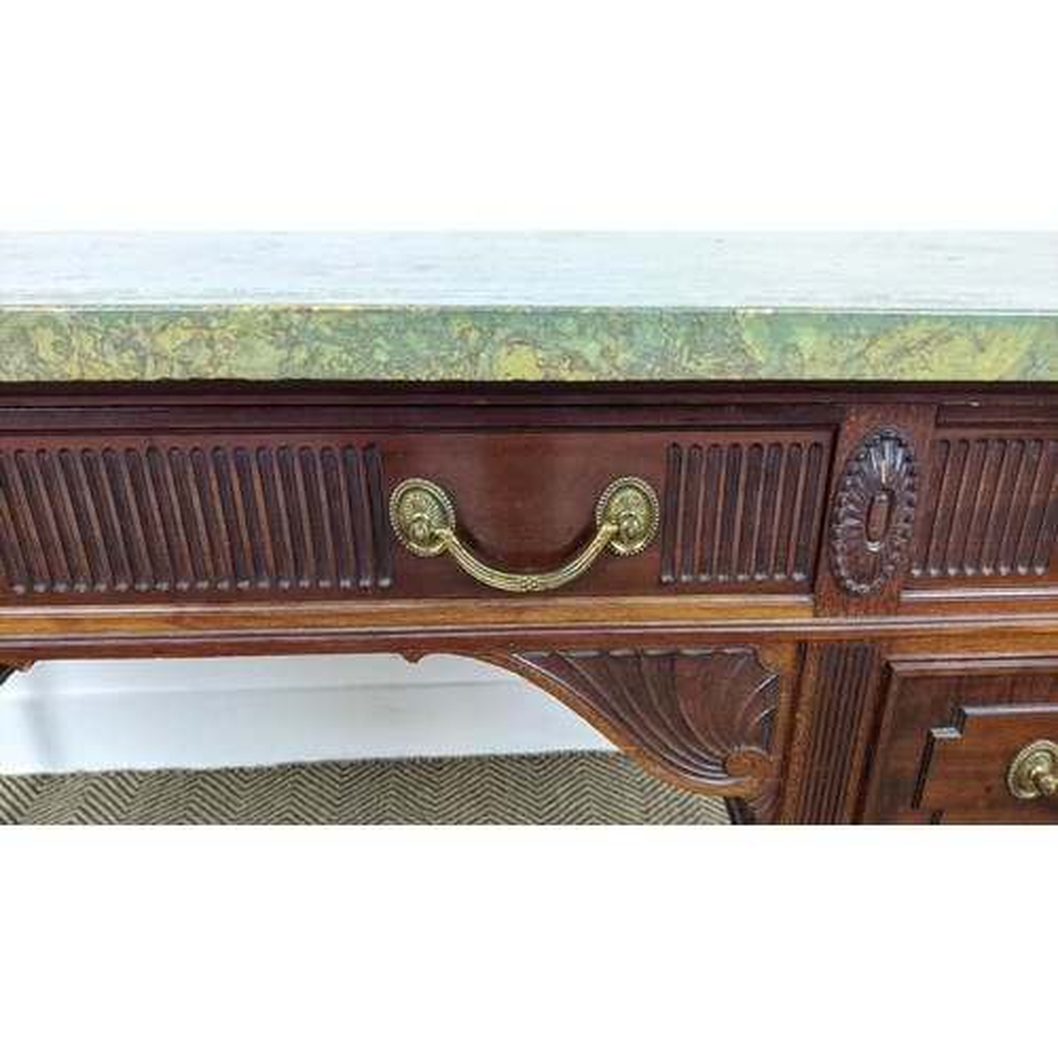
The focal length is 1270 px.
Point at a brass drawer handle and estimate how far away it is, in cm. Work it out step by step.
Position in the image: (441, 525)
Opposite edges: (396, 532), (654, 532)
Size in pixels = 654 - 396 = 258 px
True size: about 12.5 cm
Distance = focal length * true size / size in pixels = 1270 * 12.5 / 258 = 61.5 cm
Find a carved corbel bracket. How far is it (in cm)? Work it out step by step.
Position in the image: (673, 712)
Opposite edges: (489, 654), (771, 750)
Size in pixels = sqrt((771 - 489)^2 + (750 - 654)^2) = 298 px
True size: about 15.6 cm
Distance = focal length * true size / size in pixels = 1270 * 15.6 / 298 = 66.5 cm
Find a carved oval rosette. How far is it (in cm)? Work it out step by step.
Position in the image: (874, 511)
Opposite edges: (855, 593), (894, 426)
Size in pixels = sqrt((894 - 855)^2 + (593 - 426)^2) = 171 px
True size: about 8.4 cm
Distance = focal length * true size / size in pixels = 1270 * 8.4 / 171 = 62.4 cm
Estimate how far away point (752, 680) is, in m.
0.660
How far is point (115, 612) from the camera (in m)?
0.642
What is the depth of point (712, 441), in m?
0.610
